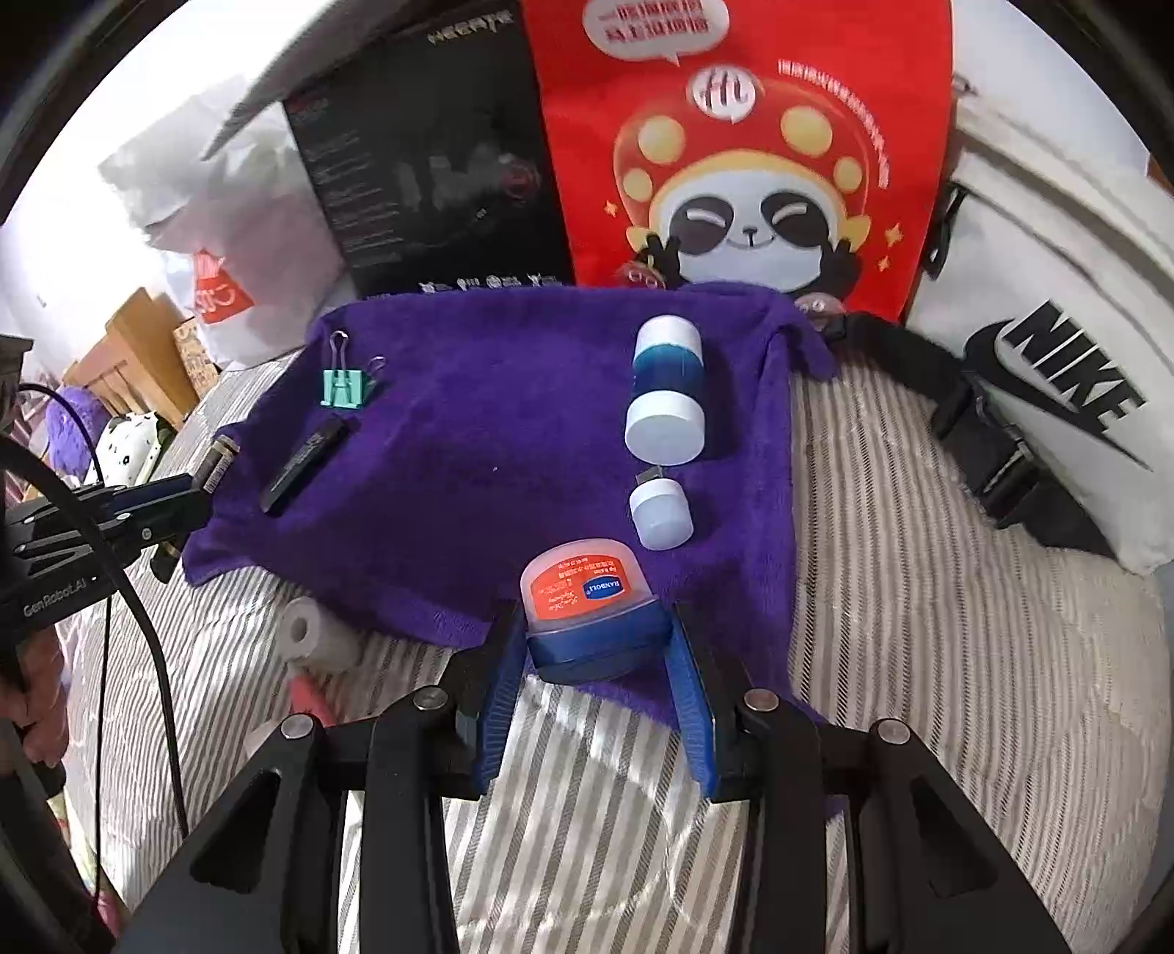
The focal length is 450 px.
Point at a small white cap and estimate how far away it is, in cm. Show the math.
Position in the image: (660, 514)
Edge pixels: (652, 480), (669, 549)
Size in pixels = sqrt((669 - 652)^2 + (549 - 480)^2) = 71 px
Actual size: about 2.9 cm
Distance from the camera = focal length * actual size / size in pixels = 450 * 2.9 / 71 = 18.4 cm
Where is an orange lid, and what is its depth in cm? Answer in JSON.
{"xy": [582, 601], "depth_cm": 11.2}
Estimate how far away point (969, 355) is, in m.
0.194
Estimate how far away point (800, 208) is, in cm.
19.6
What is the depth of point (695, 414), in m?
0.189
